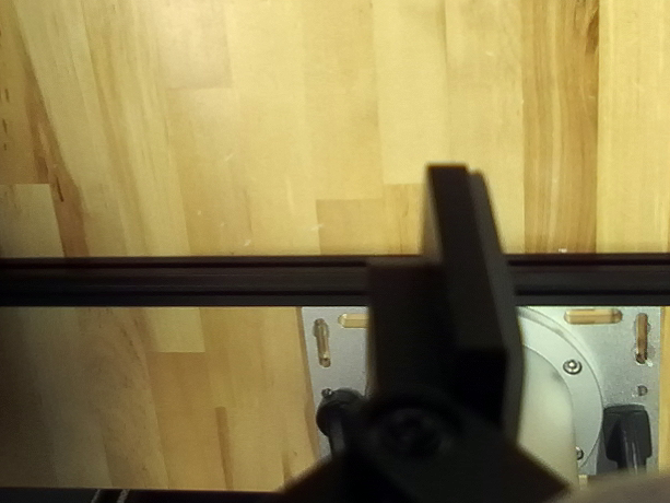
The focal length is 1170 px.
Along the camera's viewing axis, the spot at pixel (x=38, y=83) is 58.7 cm out.
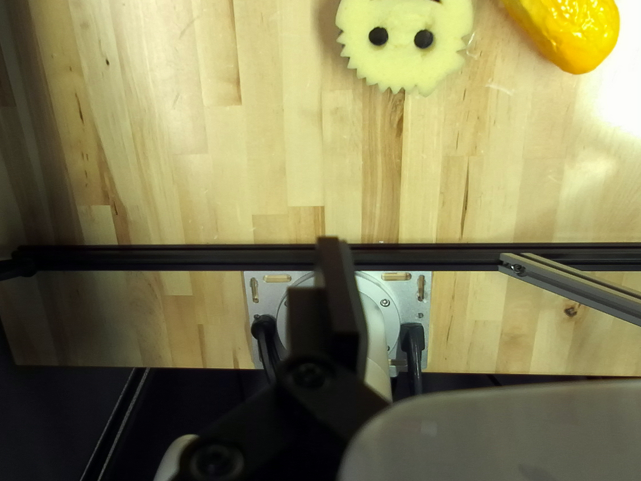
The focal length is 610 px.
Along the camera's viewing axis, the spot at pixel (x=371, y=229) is 58.8 cm out.
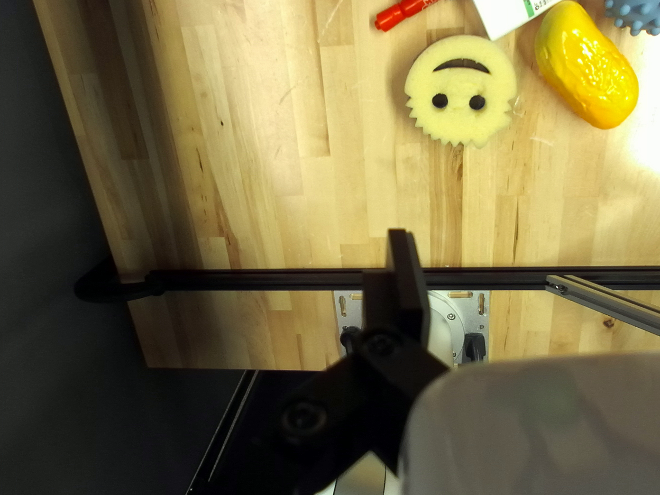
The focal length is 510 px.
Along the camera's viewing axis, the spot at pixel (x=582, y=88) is 43.6 cm out.
